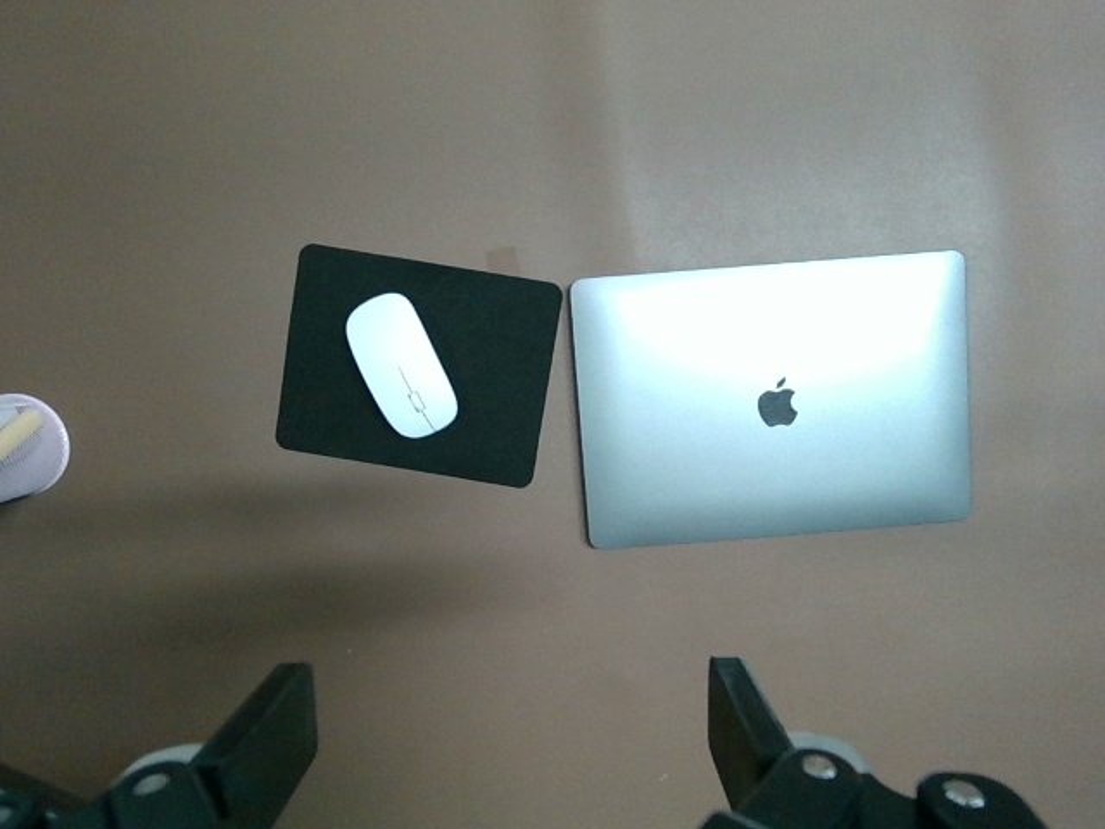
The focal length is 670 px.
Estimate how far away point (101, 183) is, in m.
0.51
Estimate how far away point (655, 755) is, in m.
0.55
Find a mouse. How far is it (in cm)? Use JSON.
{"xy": [404, 375], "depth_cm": 50.2}
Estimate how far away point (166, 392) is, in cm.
52.6
